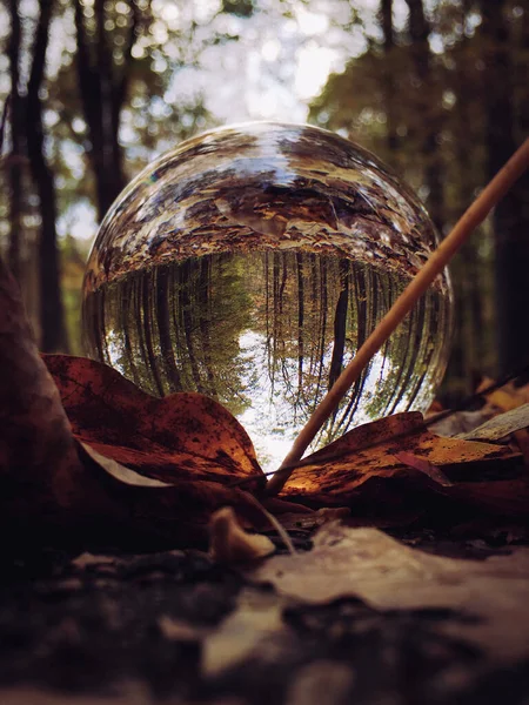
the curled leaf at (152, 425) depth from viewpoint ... 18.7cm
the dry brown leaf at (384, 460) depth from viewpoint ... 18.8cm
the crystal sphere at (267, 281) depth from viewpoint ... 21.1cm
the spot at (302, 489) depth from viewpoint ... 19.4cm
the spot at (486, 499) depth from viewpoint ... 17.6cm
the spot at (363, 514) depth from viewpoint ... 18.6cm
